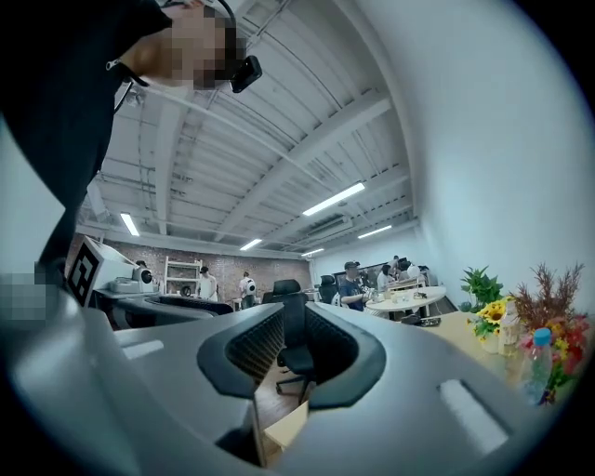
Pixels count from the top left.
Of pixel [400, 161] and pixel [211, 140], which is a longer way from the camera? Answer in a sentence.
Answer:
The farther one is pixel [400, 161].
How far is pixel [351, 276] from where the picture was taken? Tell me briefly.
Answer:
Depth: 206 centimetres.
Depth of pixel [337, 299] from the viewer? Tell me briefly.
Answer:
Close to 203 centimetres.
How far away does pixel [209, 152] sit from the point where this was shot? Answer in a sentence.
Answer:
The camera is 168 centimetres from pixel [209, 152].
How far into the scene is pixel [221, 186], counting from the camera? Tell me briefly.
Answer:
238 centimetres, roughly.
